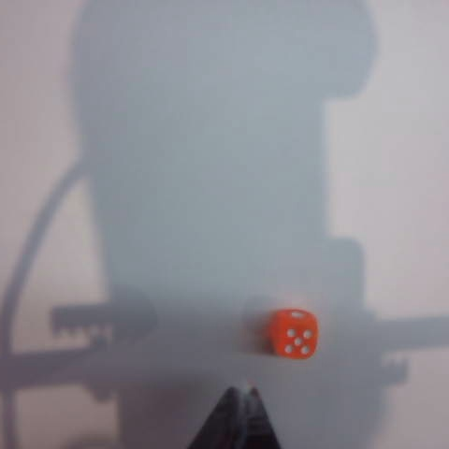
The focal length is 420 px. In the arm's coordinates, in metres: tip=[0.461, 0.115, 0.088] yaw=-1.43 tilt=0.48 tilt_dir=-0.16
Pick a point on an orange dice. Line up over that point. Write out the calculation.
Orange dice: pixel (294, 326)
Going straight down, the gripper lands at: (236, 327)
Gap right in the picture ~ 0.017 m
Gap up in the picture ~ 0.003 m
Picture right, in the arm's axes = (cos(yaw), sin(yaw)) = (cos(-1.43), sin(-1.43)) = (0.140, -0.990)
Picture up, in the arm's axes = (-sin(yaw), cos(yaw)) = (0.990, 0.140)
Move = gap right * picture right + gap up * picture up = 0.017 * (0.140, -0.990) + 0.003 * (0.990, 0.140) = (0.005, -0.016) m
New position = tip + move = (0.461, 0.115) + (0.005, -0.016) = (0.466, 0.099) m
Distance to move = sqrt(0.005**2 + (-0.016)**2) = 0.017 m
Lined up to begin with (within 0.02 m)? 0.017 < 0.02, so yes
